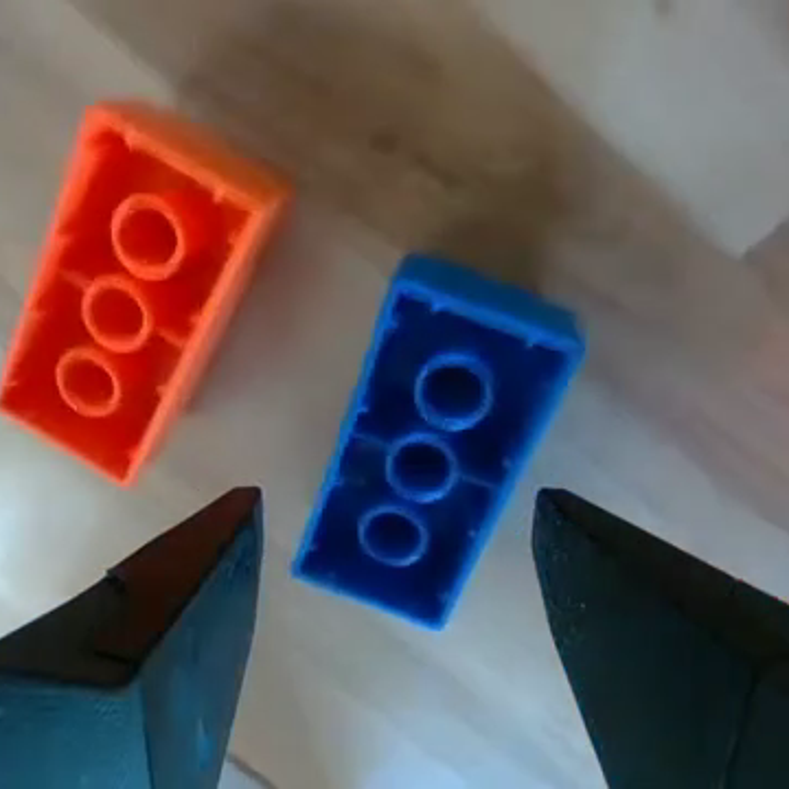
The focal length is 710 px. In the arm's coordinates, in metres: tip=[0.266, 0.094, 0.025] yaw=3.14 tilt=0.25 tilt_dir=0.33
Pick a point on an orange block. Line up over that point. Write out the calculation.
Orange block: pixel (167, 204)
Where the gripper would land: (428, 462)
Offset right in the picture: about -0.044 m
Offset up in the picture: about 0.044 m
Picture right, in the arm's axes = (cos(yaw), sin(yaw)) = (cos(3.14), sin(3.14)) = (-1.000, 0.002)
Picture up, in the arm's axes = (-sin(yaw), cos(yaw)) = (-0.002, -1.000)
Move = offset right * picture right + offset up * picture up = -0.044 * (-1.000, 0.002) + 0.044 * (-0.002, -1.000) = (0.044, -0.044) m
Goal = tip + move = (0.266, 0.094) + (0.044, -0.044) = (0.310, 0.050) m
Length of the move = sqrt(0.044^2 + (-0.044)^2) = 0.062 m
Lined up before the move (within 0.02 m)? 0.062 >= 0.02, so no
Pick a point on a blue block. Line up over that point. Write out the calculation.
Blue block: pixel (474, 358)
Where the gripper would land: (428, 462)
Offset right in the picture: about 0.007 m
Offset up in the picture: about 0.020 m
Picture right, in the arm's axes = (cos(yaw), sin(yaw)) = (cos(3.14), sin(3.14)) = (-1.000, 0.002)
Picture up, in the arm's axes = (-sin(yaw), cos(yaw)) = (-0.002, -1.000)
Move = offset right * picture right + offset up * picture up = 0.007 * (-1.000, 0.002) + 0.020 * (-0.002, -1.000) = (-0.007, -0.020) m
Goal = tip + move = (0.266, 0.094) + (-0.007, -0.020) = (0.259, 0.074) m
Length of the move = sqrt((-0.007)^2 + (-0.020)^2) = 0.021 m
Lined up before the move (within 0.02 m)? 0.021 >= 0.02, so no
